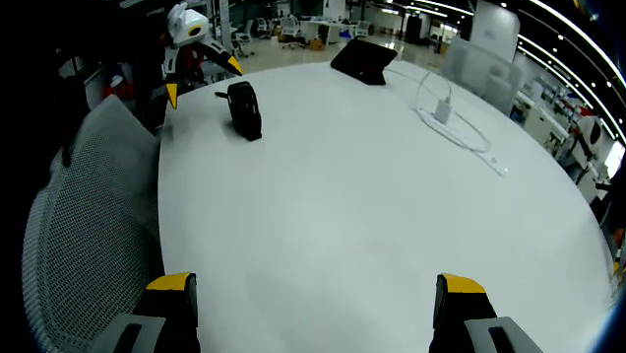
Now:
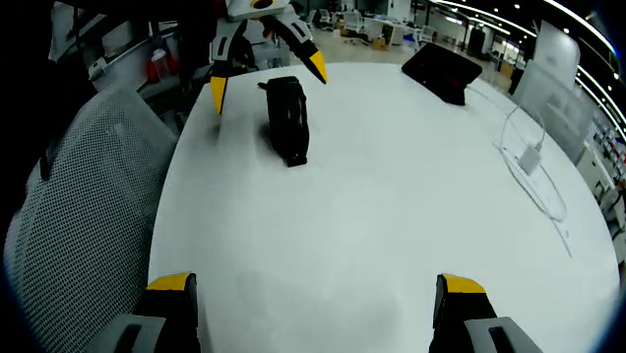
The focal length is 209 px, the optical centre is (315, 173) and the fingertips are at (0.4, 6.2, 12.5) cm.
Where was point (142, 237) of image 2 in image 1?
[141, 233]
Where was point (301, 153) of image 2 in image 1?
[257, 131]
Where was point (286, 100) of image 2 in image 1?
[243, 96]
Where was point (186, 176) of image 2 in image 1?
[173, 171]
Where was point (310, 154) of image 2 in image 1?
[264, 132]
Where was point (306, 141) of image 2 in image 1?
[259, 122]
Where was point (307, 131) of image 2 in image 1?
[259, 116]
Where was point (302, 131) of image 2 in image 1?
[256, 116]
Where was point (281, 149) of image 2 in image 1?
[241, 131]
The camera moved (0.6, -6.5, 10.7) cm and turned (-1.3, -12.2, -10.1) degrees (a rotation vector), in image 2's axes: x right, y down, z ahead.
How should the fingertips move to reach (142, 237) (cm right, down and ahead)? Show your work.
Same point in image 1: (141, 233)
Lens distortion: too large to triangulate
Depth ≈ 18.1 cm
Right of the camera ≈ -21.2 cm
Down from the camera ≈ 7.8 cm
Offset = (right, down, depth) - fingertips = (-21.2, 7.8, 18.1) - (0.4, 6.2, 12.5) = (-21.6, 1.6, 5.6) cm
If I closed now, would that point be between the fingertips? no
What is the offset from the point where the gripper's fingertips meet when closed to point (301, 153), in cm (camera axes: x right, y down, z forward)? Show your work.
Same point in image 1: (257, 131)
Lens distortion: too large to triangulate
Depth ≈ 25.2 cm
Right of the camera = (x - centre x) * depth / focal length = (301 - 315) * 25.2 / 209 = -1.7 cm
Down from the camera = (y - centre y) * depth / focal length = (153 - 173) * 25.2 / 209 = -2.4 cm
Offset = (right, down, depth) - fingertips = (-1.7, -2.4, 25.2) - (0.4, 6.2, 12.5) = (-2.1, -8.6, 12.7) cm
If I closed now, would that point be between the fingertips? no
